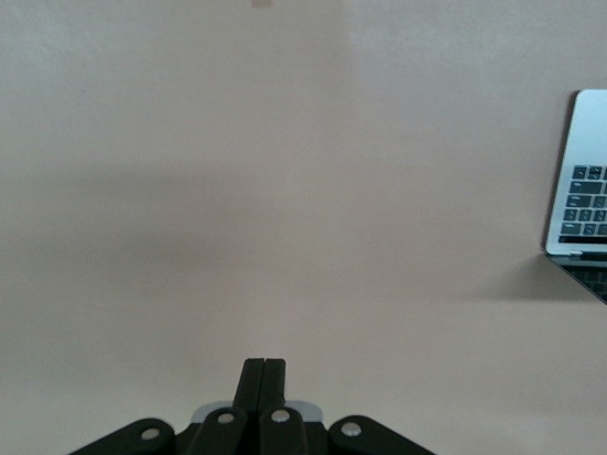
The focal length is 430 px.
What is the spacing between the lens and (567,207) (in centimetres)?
55.3

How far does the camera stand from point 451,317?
2.000 feet

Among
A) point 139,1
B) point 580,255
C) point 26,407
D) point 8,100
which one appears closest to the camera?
point 139,1

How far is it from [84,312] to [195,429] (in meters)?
0.57

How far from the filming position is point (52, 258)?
592 mm

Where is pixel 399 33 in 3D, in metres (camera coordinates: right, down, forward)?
(0.112, -0.228, 0.498)

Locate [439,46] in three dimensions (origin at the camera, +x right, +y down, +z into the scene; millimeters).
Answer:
(160, -213, 502)

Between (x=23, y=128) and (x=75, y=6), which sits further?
(x=23, y=128)

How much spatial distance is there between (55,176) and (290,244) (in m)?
0.33

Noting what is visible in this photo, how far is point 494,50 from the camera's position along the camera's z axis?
1.647 ft

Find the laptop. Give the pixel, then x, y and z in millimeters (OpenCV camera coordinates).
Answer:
(603, 201), at (382, -34, 550)

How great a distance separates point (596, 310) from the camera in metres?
0.60

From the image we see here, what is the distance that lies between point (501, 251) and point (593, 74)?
0.782ft

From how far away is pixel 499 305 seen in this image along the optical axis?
1.976 ft

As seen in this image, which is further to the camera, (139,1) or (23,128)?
(23,128)

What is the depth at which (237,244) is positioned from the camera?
58.2 cm

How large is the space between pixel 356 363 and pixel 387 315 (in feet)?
0.29

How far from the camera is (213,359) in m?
0.64
